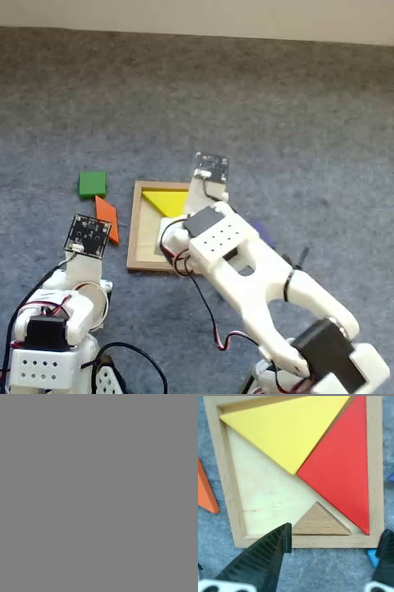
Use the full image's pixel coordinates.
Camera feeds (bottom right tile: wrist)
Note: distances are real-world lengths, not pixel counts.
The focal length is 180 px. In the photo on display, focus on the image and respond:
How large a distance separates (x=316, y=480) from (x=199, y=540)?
0.13 metres

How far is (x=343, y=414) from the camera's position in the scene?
4.50 inches

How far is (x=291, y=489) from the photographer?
14.4 centimetres

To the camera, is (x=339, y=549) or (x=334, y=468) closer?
(x=334, y=468)

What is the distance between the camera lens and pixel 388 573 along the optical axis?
8.2 cm

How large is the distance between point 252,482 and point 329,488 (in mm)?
63

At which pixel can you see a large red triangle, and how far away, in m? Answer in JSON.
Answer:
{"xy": [343, 465], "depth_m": 0.122}

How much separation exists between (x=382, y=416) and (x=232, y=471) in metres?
0.12

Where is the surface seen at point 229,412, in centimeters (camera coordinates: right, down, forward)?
(-4.8, -5.9, 13.6)

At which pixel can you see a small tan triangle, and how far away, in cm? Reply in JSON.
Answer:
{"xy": [320, 520], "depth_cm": 13.5}

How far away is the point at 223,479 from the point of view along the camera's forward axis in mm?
148

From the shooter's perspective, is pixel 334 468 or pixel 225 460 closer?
pixel 334 468

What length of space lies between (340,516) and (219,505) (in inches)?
4.14

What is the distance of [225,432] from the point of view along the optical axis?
14.2cm

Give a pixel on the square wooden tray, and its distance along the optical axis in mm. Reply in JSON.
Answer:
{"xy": [227, 479], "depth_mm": 147}

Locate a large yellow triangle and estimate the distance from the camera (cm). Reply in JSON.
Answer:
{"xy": [288, 429], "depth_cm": 12.5}

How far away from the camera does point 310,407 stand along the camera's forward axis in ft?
0.39

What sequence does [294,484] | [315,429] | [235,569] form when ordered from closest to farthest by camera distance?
[235,569]
[315,429]
[294,484]

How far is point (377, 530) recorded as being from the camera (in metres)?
0.13

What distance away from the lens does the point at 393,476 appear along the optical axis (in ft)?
0.38

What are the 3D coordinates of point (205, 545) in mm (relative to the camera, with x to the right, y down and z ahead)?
(-86, 49, 179)
